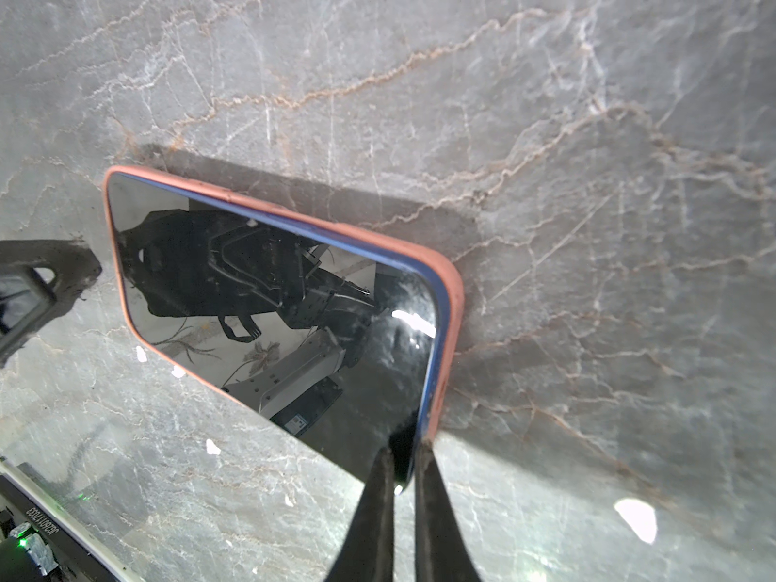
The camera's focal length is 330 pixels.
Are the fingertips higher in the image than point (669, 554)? Yes
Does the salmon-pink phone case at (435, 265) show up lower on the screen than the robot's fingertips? No
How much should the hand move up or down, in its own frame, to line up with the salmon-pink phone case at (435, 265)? Up by 5.0 cm
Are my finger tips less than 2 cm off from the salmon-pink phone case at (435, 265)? No
